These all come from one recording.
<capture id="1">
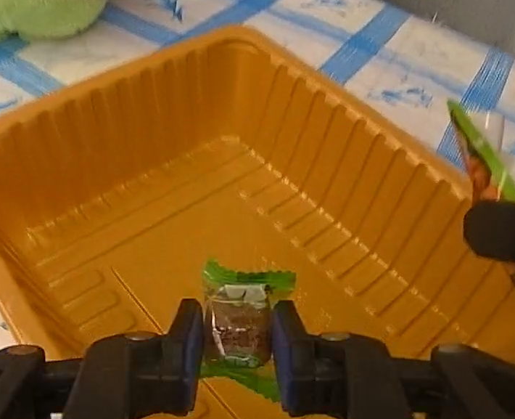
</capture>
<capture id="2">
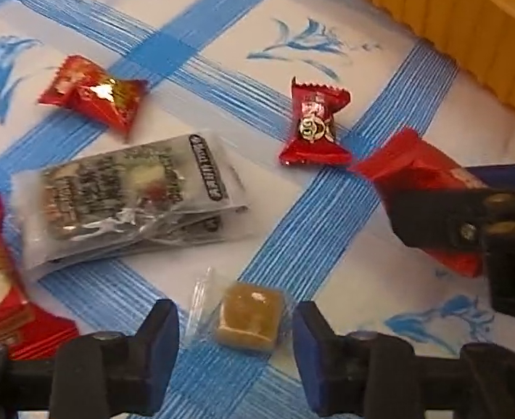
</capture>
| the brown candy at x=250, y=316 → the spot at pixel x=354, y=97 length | 132 millimeters |
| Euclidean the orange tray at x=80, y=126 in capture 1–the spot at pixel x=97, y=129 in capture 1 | 12 millimeters |
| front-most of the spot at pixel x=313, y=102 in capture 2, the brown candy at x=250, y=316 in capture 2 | The brown candy at x=250, y=316 in capture 2 |
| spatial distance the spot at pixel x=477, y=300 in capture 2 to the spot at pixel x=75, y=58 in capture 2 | 208 millimeters |
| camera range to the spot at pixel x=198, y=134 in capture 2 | 218 millimeters |
